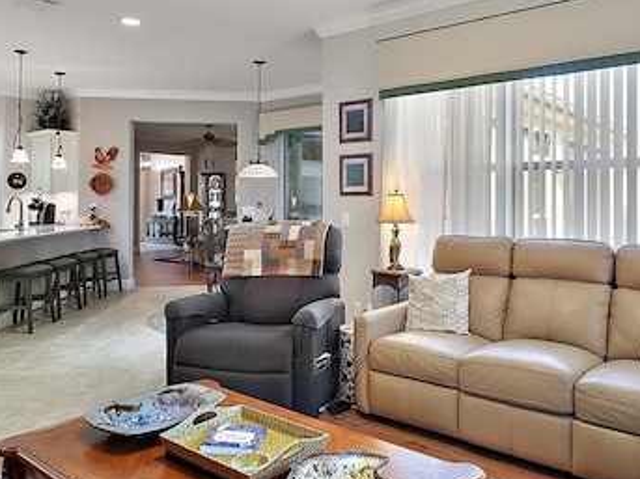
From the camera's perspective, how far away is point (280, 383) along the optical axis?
3.07m

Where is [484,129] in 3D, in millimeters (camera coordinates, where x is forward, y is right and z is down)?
(3713, 1181, -790)

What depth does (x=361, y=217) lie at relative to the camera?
452cm

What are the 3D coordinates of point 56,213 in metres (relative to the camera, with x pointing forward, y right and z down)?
(8.09, -3.65, -0.40)

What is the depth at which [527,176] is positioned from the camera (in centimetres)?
349

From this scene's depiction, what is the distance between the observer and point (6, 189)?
26.6 ft

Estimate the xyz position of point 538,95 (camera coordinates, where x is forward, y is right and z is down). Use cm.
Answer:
(342, 146, -96)

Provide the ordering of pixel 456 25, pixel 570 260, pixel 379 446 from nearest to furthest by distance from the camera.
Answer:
pixel 379 446, pixel 570 260, pixel 456 25

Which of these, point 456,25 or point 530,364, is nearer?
point 530,364

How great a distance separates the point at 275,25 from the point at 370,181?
1.66 m

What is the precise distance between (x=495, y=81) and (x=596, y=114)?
0.71 meters

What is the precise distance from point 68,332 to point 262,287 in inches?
109

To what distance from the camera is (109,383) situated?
4036 mm

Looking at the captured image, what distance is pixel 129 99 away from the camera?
8.00 m

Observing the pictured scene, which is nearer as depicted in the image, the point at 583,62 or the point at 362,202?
the point at 583,62

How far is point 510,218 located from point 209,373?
7.03 feet

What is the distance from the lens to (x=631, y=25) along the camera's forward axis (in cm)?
293

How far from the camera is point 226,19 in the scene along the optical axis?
462 centimetres

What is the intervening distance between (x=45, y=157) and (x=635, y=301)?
301 inches

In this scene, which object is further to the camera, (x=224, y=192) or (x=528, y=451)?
(x=224, y=192)

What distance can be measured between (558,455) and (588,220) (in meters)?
1.46

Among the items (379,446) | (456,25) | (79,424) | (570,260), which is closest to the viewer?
(379,446)

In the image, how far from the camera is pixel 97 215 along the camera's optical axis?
8.07 meters
